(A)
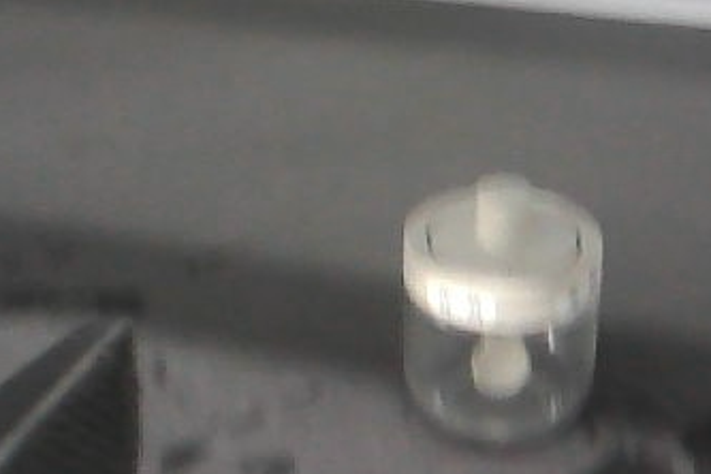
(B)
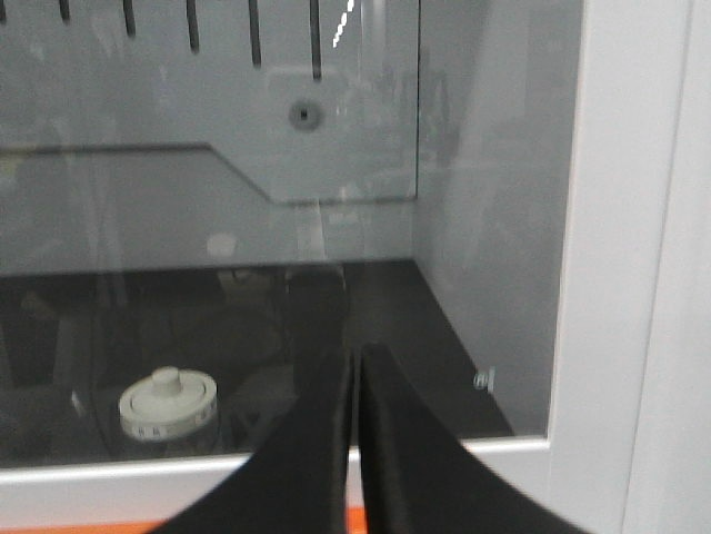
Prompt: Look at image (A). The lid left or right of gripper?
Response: Right.

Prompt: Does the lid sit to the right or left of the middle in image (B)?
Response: Left.

